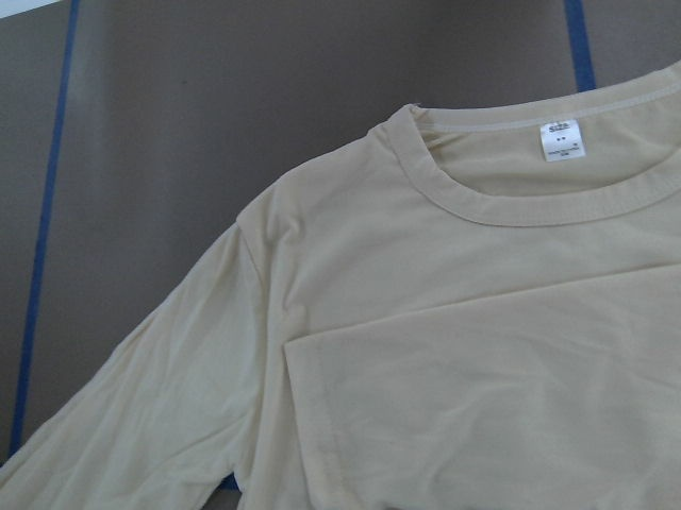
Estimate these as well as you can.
Guess how far point x=126, y=360 is from the lens. Give it in centimeters. Number only.
33.6
Could you estimate how far point x=445, y=24 is from the camera? Give it in centimeters. Number only.
32.7
For this image, determine the depth of point x=599, y=38. Give it in centimeters. Number only.
29.4
Depth comparison between point x=445, y=287 and point x=108, y=149: which is farther?
point x=108, y=149
Camera distance of point x=468, y=152? Give it in centimeters. Number only.
30.2
